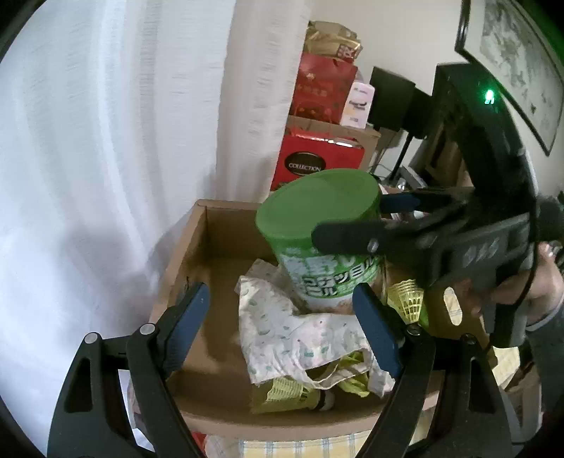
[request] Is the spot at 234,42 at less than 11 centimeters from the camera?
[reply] No.
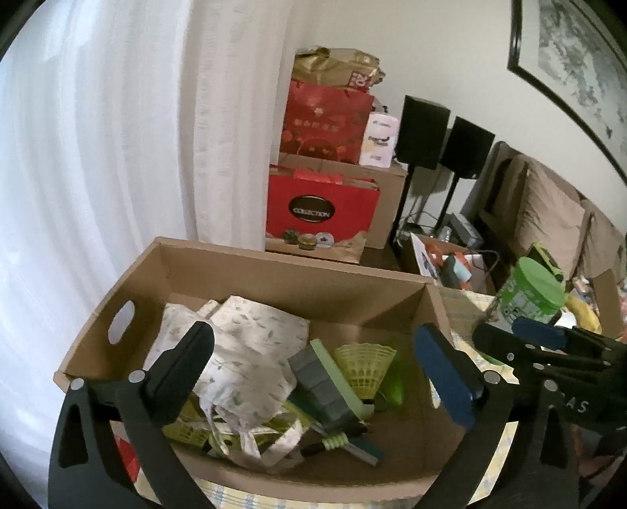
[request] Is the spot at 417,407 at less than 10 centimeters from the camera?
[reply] No.
